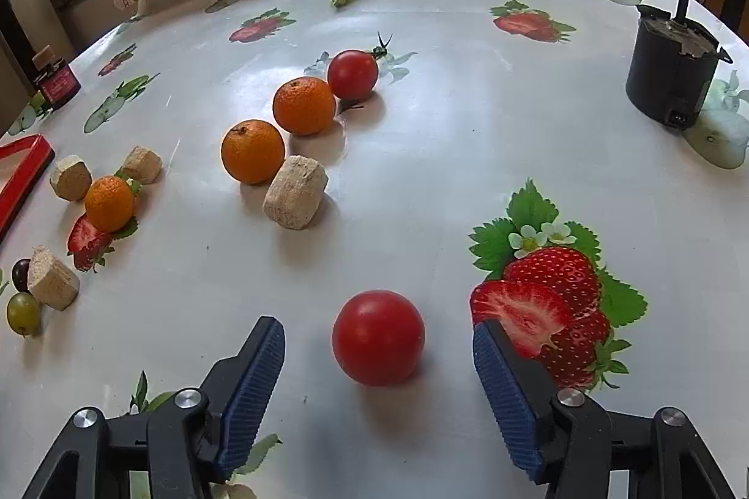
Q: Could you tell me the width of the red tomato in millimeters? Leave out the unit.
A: 30
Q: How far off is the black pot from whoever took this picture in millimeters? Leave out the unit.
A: 159
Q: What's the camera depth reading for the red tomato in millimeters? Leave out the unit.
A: 110
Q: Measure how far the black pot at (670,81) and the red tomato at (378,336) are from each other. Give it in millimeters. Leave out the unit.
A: 215
